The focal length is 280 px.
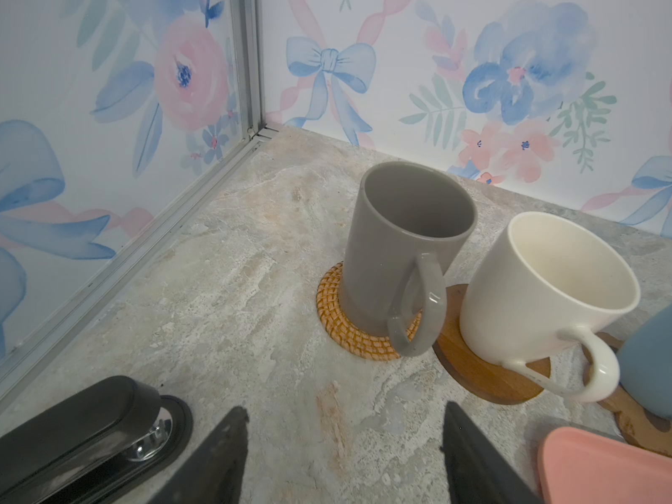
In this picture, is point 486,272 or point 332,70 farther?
point 332,70

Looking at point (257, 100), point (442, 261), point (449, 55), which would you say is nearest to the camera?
point (442, 261)

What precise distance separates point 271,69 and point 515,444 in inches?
21.23

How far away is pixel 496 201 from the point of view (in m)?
0.416

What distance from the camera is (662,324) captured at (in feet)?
0.711

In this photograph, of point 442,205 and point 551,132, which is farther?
point 551,132

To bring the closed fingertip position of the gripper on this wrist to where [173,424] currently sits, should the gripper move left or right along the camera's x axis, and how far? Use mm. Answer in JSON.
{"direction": "left", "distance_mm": 103}

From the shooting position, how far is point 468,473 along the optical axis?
0.074 meters

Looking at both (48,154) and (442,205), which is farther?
(48,154)

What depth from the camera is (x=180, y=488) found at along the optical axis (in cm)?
6.4

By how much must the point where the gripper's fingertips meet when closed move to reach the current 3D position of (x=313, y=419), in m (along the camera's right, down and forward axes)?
(-0.018, 0.058, 0.103)

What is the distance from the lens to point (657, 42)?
331 millimetres

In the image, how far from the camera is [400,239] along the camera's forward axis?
16.1 centimetres

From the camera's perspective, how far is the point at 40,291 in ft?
0.826

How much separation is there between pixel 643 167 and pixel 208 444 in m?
0.614

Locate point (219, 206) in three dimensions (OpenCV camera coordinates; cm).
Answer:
(-13.1, -4.7, 32.2)

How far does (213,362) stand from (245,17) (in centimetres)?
43.6

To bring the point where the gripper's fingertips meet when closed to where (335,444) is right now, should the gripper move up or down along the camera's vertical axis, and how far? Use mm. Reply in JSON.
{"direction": "down", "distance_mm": 70}

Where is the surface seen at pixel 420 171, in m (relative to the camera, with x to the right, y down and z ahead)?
(0.062, -0.056, 0.208)

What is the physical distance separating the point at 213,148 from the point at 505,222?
1.435ft

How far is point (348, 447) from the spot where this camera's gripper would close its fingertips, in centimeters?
11.9

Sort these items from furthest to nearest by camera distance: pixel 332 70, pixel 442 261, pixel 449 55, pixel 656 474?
pixel 332 70
pixel 449 55
pixel 656 474
pixel 442 261

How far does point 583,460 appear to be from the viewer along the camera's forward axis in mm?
199

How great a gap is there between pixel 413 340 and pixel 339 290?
0.312 feet

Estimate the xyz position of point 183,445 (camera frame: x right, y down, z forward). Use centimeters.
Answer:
(-9.4, 11.2, 17.5)

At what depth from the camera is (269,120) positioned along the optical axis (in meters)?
0.510

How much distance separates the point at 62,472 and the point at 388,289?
18.3 centimetres
